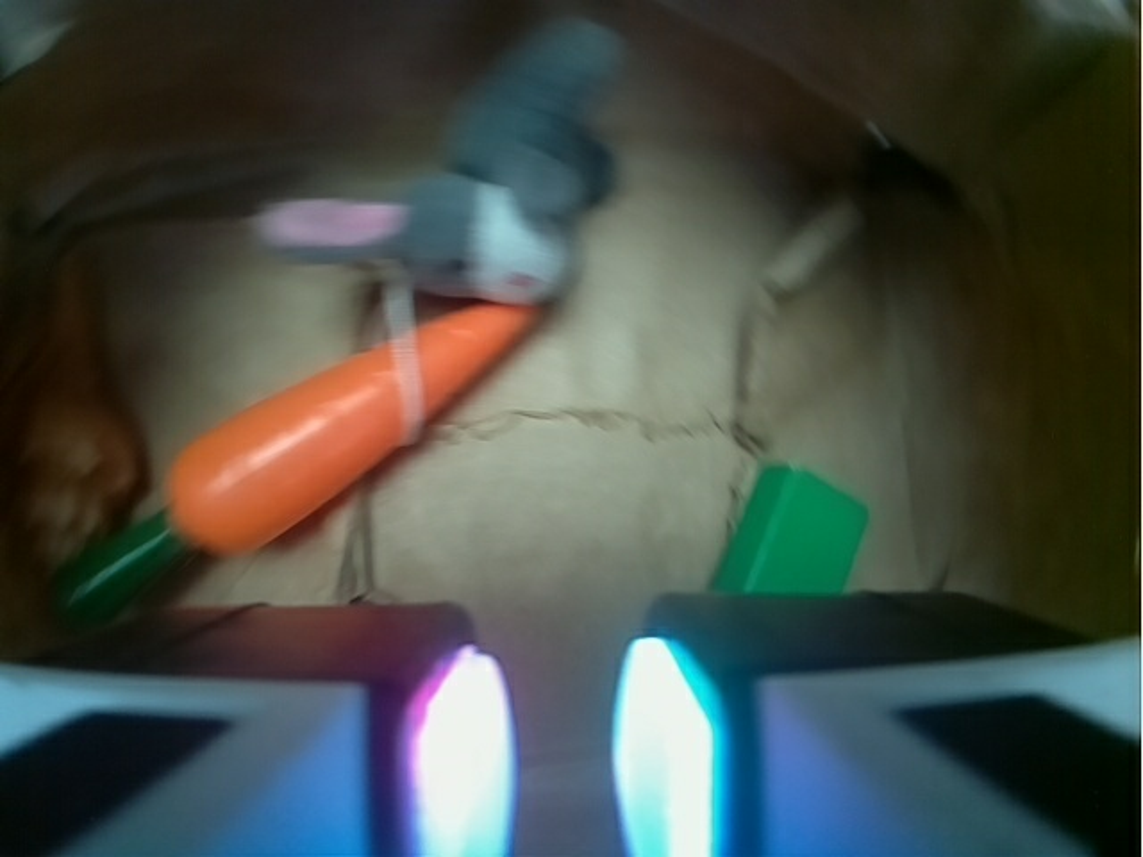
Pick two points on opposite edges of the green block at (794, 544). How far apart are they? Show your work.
Real span: about 3.3 cm
Endpoints: (739, 521), (851, 569)
Span in pixels = sqrt((851 - 739)^2 + (569 - 521)^2) = 122 px
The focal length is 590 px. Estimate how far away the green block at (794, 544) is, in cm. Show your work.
Depth = focal length * real span / span in pixels = 590 * 3.3 / 122 = 16.0 cm
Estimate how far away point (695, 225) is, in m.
0.177
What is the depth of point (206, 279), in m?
0.161
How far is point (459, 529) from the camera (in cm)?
16.4
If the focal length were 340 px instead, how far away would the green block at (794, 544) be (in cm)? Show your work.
Depth = focal length * real span / span in pixels = 340 * 3.3 / 122 = 9.2 cm
